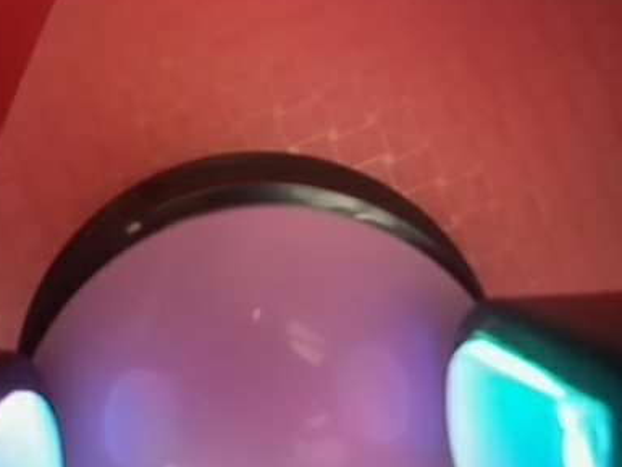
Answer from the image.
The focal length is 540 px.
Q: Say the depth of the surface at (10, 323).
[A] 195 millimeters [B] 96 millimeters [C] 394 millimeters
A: [B] 96 millimeters
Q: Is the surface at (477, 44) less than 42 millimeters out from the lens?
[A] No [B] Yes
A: [A] No
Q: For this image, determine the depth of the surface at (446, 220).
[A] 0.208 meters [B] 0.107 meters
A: [B] 0.107 meters
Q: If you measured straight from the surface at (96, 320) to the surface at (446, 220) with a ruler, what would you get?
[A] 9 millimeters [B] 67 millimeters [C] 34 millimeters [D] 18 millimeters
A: [B] 67 millimeters
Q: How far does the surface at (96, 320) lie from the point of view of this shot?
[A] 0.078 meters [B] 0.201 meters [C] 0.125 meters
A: [A] 0.078 meters
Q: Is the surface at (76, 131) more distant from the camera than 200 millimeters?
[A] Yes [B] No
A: [B] No
